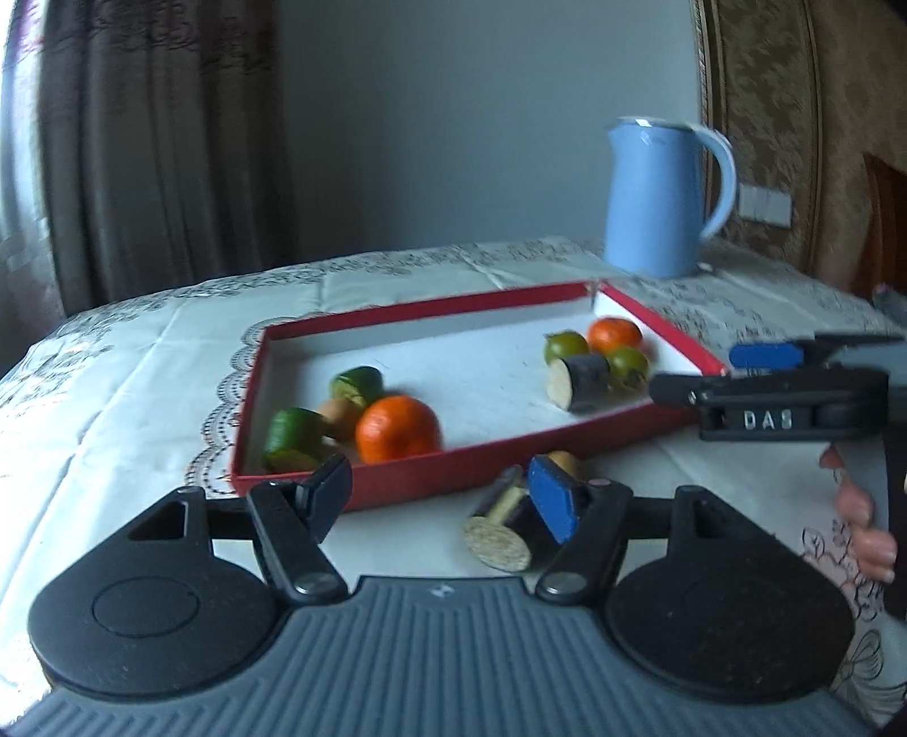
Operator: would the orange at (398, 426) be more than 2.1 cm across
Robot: Yes
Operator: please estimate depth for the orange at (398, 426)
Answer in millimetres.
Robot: Estimated at 205 mm.
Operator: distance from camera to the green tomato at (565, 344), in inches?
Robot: 11.8 in, roughly.
